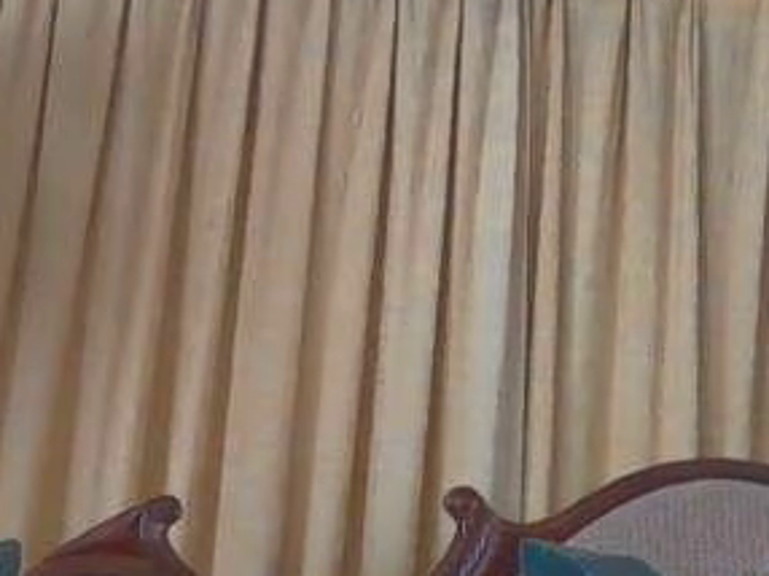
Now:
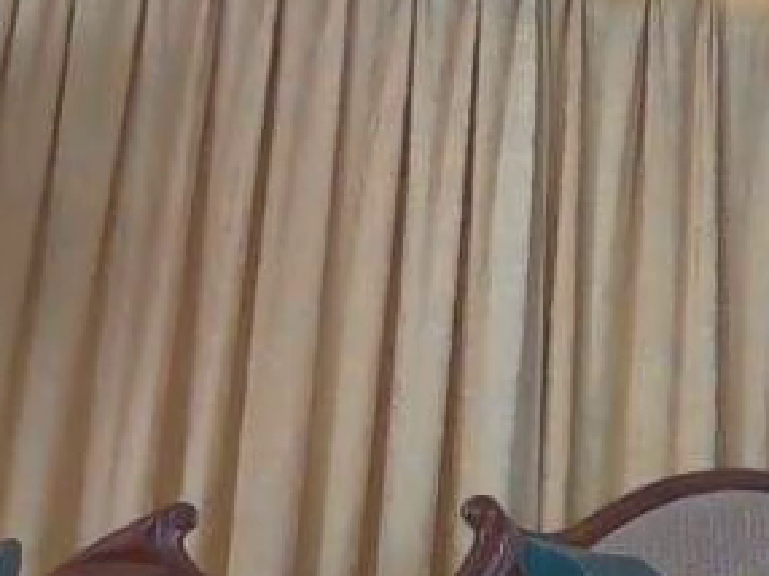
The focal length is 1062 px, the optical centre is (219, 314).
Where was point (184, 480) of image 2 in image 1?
[169, 472]
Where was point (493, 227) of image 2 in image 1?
[476, 219]
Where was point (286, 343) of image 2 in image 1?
[270, 336]
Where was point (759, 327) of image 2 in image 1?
[740, 317]
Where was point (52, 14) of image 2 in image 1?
[35, 9]
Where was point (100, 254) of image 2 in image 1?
[85, 248]
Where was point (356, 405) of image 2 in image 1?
[340, 397]
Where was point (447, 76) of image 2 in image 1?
[430, 69]
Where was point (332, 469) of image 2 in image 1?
[316, 461]
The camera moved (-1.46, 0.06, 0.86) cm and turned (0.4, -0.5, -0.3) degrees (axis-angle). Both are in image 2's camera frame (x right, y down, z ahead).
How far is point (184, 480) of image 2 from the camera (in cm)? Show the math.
Match in image 1: (169, 472)
Lens distortion: small
Without the rotation = (169, 472) rotated by (-0.4, 0.5, 0.3) degrees = (177, 479)
Disparity in x = 177 - 184 = -7 px, too small to triangulate
Estimated depth: about 246.2 cm
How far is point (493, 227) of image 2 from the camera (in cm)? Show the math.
Match in image 1: (476, 219)
Lens distortion: small
Without the rotation = (476, 219) rotated by (-0.4, 0.5, 0.3) degrees = (486, 228)
Disparity in x = 486 - 493 = -7 px, too small to triangulate
Estimated depth: about 252.7 cm
